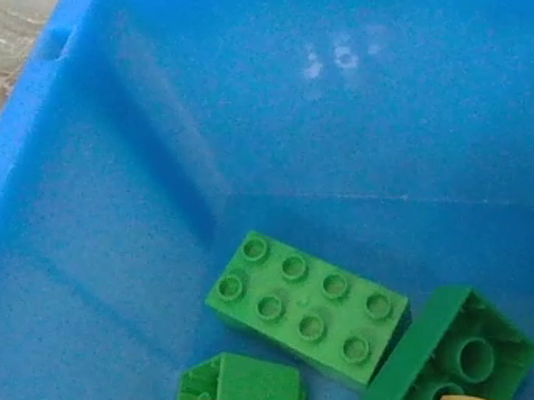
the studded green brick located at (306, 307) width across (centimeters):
3.1
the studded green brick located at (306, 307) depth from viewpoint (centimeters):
19.6
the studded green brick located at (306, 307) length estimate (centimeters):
6.1
